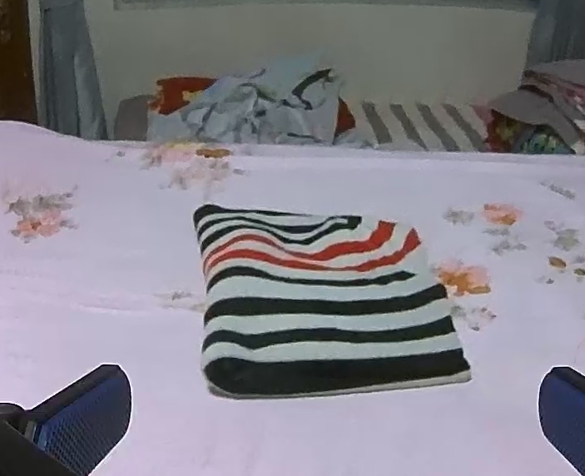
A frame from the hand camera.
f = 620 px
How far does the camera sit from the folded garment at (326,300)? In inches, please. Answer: Its depth is about 20.6 inches.
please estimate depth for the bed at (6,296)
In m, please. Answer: The depth is 0.575 metres.
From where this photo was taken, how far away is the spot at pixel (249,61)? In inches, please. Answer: The depth is 86.2 inches.
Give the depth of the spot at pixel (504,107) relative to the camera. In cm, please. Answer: Approximately 177.5 centimetres.
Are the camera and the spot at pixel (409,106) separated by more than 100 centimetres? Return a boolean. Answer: true
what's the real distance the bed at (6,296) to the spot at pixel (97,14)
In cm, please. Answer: I'd say 181.3 centimetres.
